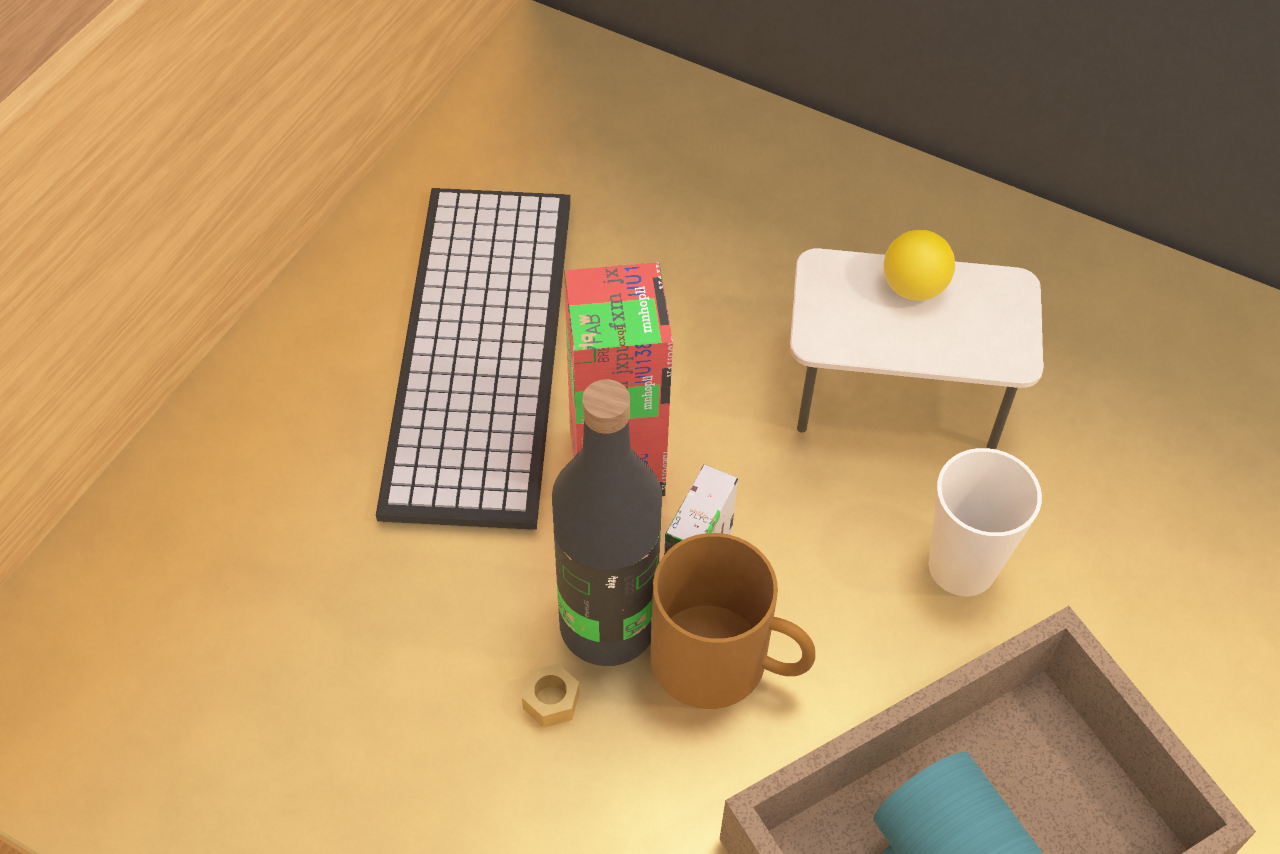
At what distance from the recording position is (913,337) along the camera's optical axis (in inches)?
50.48

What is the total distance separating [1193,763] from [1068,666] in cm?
11.8

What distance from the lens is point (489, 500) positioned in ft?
4.263

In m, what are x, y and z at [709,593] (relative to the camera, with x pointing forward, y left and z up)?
(1.246, -0.054, -0.129)

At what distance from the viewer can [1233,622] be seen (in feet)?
4.149

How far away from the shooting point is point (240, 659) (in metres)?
1.235

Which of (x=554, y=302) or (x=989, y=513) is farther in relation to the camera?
(x=554, y=302)

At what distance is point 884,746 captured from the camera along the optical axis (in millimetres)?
1155

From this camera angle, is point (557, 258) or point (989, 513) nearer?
point (989, 513)

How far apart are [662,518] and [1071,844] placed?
0.401 m

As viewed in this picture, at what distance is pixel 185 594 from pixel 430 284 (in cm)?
35.0

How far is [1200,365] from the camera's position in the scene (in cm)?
140.8

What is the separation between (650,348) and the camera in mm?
1155

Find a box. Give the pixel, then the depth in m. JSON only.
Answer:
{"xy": [622, 351], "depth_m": 1.154}

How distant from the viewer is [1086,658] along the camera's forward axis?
1.168 meters

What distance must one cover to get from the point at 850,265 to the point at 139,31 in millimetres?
579

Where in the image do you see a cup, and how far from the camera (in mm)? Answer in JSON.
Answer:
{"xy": [982, 505], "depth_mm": 1265}

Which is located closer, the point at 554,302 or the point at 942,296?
the point at 942,296

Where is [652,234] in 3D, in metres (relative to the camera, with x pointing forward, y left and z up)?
(1.486, -0.012, 0.178)
